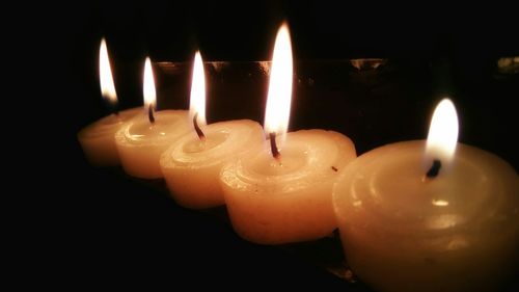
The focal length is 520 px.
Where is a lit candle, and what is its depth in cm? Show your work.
Position in the image: (285, 169)
Edges: (279, 242), (285, 26)
Size in the image = √((285 - 279)² + (242 - 26)²) = 216 px
True size ≈ 6.0 cm
Depth = focal length · true size / size in the image = 520 · 6.0 / 216 = 14.4 cm
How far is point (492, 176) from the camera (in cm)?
12.2
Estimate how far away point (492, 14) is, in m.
0.152
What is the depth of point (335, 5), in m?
0.188
